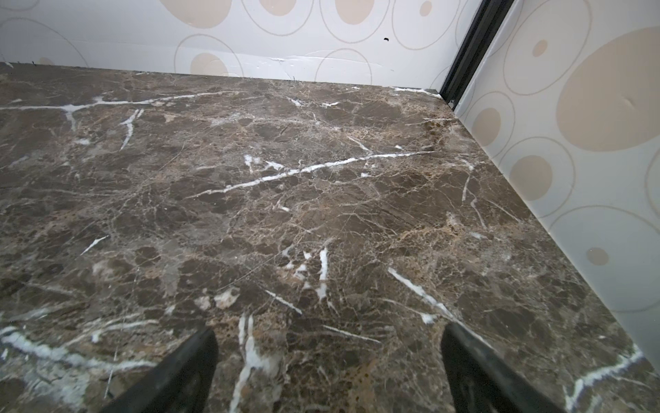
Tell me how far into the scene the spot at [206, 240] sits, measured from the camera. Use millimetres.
roughly 185 millimetres
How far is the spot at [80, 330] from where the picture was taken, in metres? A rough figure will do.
roughly 0.14 metres
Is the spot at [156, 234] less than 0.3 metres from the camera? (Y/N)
Y
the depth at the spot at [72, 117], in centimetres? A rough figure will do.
roughly 25 centimetres
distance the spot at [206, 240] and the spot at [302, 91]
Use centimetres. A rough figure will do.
roughly 25 centimetres
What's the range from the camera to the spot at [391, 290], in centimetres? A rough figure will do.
roughly 18 centimetres
